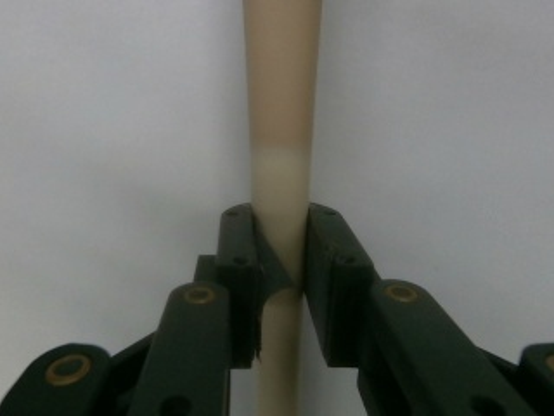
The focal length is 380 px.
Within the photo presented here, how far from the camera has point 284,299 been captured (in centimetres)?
9.3

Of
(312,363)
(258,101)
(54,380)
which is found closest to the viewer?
(54,380)

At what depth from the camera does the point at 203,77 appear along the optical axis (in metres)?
0.127

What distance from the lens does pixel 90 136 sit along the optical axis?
0.422 feet

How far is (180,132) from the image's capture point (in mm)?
128

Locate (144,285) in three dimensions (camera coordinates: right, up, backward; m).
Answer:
(-0.048, -0.028, -0.131)

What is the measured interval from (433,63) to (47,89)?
5.24 inches

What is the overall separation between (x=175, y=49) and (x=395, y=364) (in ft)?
0.381

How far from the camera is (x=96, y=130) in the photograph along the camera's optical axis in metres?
0.128

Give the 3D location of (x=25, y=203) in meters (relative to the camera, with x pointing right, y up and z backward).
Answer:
(-0.093, 0.002, -0.130)

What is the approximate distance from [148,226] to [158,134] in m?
0.033

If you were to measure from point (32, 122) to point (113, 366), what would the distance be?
111 mm

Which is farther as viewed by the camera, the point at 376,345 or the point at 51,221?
the point at 51,221

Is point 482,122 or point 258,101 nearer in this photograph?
point 258,101

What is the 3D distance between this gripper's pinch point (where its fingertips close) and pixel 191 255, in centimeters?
3.5

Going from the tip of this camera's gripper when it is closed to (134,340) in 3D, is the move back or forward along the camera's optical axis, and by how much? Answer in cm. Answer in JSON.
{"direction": "forward", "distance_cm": 2.0}

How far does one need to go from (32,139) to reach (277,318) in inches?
4.30

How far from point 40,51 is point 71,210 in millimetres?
58

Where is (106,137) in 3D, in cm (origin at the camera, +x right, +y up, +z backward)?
(-6.1, 2.5, -12.9)

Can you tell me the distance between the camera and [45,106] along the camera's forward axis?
0.420 ft

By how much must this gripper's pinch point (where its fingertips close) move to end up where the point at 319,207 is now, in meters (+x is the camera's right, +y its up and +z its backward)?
(0.015, 0.007, -0.013)

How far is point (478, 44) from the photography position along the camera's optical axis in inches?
4.97

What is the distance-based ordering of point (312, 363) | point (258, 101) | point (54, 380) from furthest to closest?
point (312, 363), point (258, 101), point (54, 380)

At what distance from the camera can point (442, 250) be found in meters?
0.130

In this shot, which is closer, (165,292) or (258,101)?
(258,101)

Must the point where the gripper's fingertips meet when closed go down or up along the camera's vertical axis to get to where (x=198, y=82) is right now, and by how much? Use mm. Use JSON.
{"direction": "up", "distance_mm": 50}

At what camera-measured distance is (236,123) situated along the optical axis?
0.128 metres
